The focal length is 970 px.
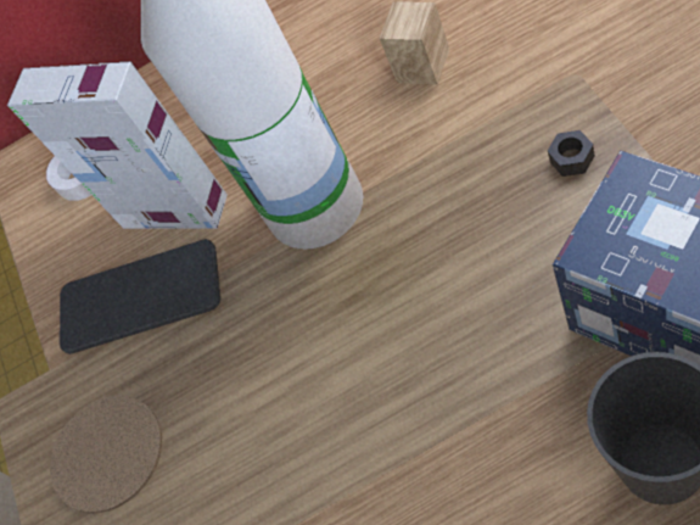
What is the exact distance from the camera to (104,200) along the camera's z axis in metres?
0.866

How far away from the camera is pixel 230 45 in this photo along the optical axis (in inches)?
25.10

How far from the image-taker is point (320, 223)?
804 millimetres

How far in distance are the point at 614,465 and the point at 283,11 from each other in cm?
60.7

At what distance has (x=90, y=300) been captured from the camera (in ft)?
2.839

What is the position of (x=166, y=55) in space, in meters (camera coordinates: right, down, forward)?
(-0.120, -0.135, 0.644)

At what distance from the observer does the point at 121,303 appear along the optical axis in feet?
2.798

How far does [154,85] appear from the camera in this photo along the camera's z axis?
0.994 m

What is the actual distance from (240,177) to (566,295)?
0.871ft

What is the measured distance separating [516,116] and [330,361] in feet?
0.875

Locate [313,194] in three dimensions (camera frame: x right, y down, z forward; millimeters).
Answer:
(-29, -54, 774)

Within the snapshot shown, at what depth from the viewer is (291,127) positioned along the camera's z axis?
2.345 ft

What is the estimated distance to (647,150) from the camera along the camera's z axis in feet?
2.553

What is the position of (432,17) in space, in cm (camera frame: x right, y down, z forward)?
(7.2, -21.3, 84.9)

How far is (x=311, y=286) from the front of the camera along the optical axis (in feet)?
2.661
